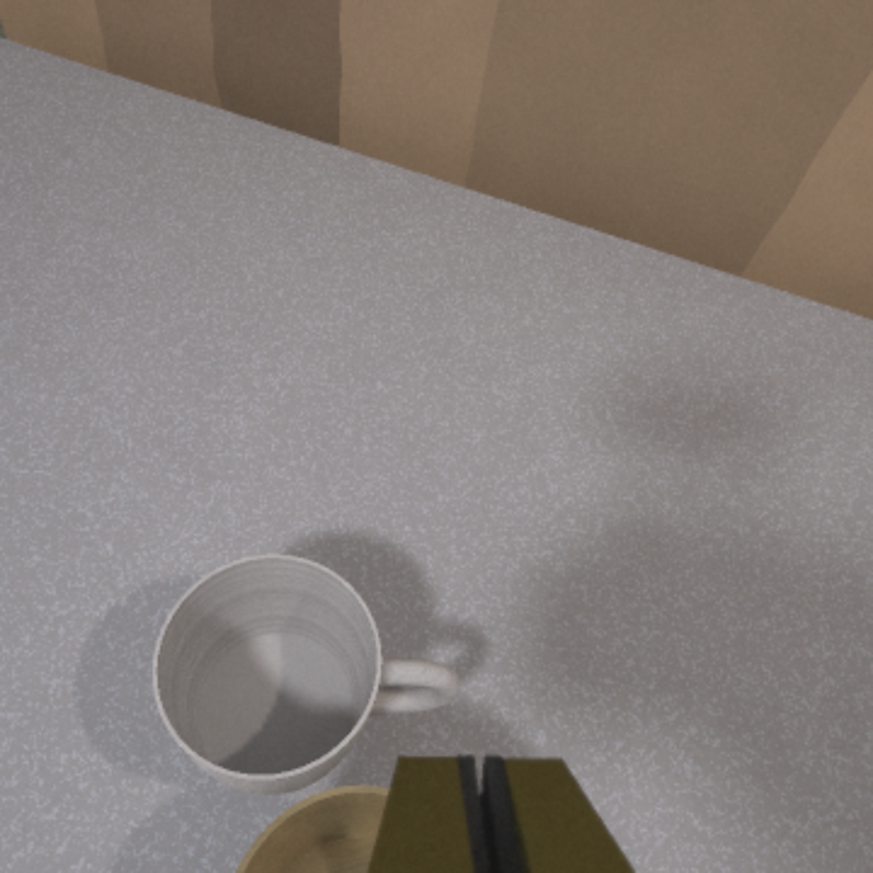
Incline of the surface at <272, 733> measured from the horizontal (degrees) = 0
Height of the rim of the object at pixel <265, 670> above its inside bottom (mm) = 70
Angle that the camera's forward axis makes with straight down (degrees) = 35
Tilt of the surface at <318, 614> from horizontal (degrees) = 83
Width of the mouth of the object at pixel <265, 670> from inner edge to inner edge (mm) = 82
